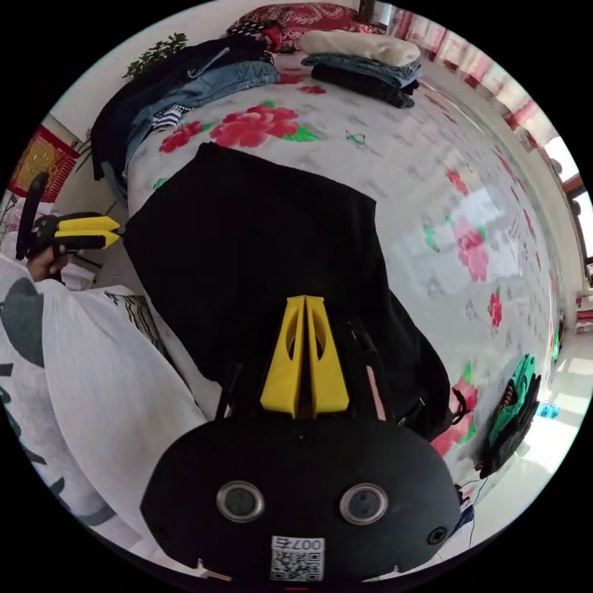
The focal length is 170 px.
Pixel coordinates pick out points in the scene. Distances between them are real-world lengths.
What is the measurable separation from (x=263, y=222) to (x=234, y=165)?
0.418ft

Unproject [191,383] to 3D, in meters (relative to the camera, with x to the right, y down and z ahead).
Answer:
(-0.154, 0.118, 0.210)

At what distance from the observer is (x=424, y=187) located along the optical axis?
0.225m

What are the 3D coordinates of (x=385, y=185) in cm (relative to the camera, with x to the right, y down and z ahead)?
(14.6, -19.3, 22.3)

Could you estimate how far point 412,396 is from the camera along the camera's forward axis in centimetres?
17.6

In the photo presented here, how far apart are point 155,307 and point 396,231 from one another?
362 millimetres

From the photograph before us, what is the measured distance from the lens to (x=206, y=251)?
7.89 inches

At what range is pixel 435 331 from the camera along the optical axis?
0.213m

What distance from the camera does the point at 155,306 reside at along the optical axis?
0.192 meters

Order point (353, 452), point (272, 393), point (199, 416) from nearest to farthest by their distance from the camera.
1. point (353, 452)
2. point (272, 393)
3. point (199, 416)

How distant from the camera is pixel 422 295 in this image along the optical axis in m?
0.215

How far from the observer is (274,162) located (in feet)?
0.725

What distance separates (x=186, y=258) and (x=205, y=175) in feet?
0.484

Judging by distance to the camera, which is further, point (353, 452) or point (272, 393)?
point (272, 393)

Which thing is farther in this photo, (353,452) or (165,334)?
(165,334)

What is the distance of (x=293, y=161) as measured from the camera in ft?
0.725

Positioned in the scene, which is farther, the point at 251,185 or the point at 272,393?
the point at 251,185

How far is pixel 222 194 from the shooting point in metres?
0.208

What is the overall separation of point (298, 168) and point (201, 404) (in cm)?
38.8

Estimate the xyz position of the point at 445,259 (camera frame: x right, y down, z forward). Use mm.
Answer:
(248, -72, 219)

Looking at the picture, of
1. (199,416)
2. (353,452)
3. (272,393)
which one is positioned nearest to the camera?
(353,452)

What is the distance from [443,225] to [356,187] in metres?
0.173

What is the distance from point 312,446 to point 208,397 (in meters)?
0.233
